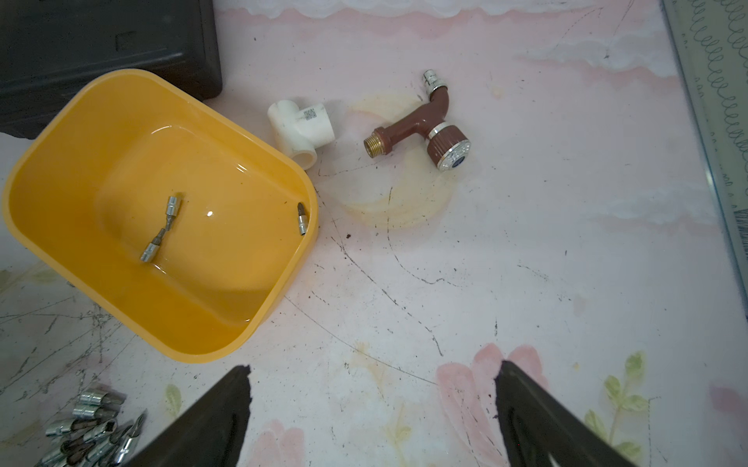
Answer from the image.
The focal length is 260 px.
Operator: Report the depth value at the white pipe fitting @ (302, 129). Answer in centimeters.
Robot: about 25.7cm
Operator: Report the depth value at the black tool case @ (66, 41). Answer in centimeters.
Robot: about 24.3cm
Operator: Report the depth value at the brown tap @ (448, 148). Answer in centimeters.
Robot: about 25.2cm
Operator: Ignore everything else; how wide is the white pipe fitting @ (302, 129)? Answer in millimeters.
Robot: about 56mm
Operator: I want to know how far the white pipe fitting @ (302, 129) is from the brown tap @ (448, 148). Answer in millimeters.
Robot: about 143mm
